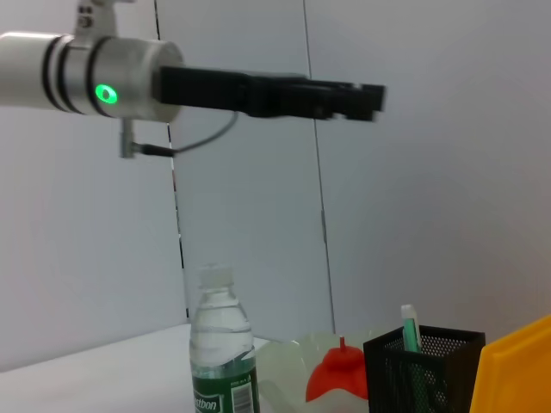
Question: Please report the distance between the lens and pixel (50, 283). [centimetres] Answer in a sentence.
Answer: Measured from the camera, pixel (50, 283) is 90.0 centimetres away.

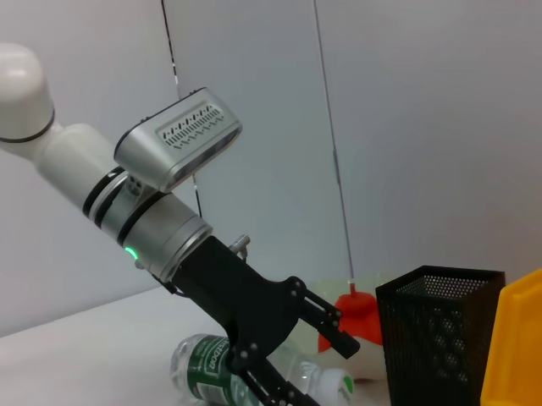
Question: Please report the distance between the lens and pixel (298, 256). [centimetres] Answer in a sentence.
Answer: Measured from the camera, pixel (298, 256) is 83.2 centimetres away.

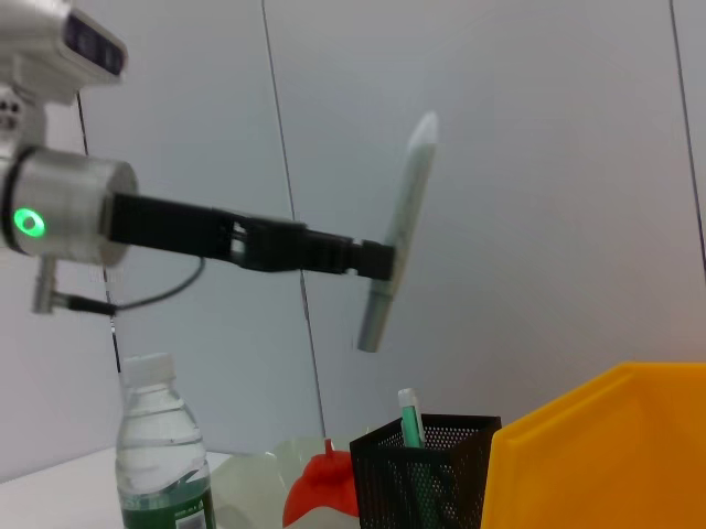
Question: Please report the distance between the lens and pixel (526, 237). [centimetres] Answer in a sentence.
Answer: Measured from the camera, pixel (526, 237) is 56.2 centimetres away.

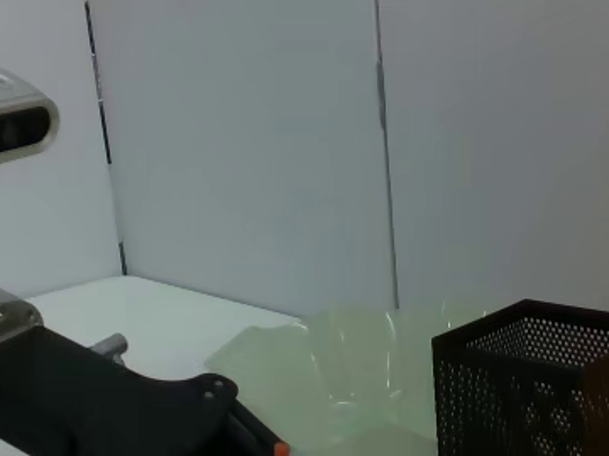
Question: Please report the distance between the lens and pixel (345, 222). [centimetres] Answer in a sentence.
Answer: Measured from the camera, pixel (345, 222) is 80.2 centimetres away.

